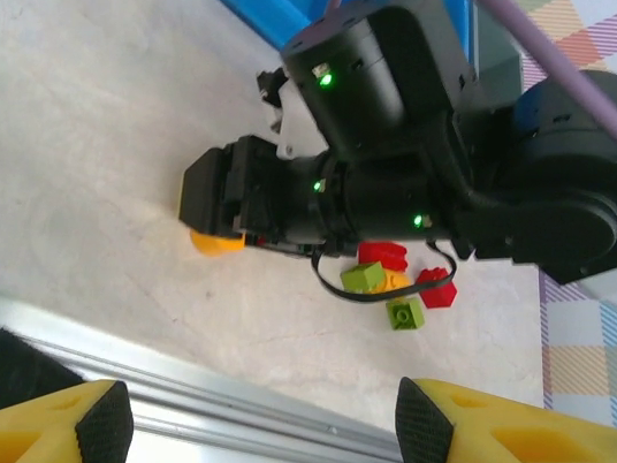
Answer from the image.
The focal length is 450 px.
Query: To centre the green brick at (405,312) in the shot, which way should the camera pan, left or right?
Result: right
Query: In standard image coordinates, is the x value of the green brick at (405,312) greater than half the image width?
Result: yes
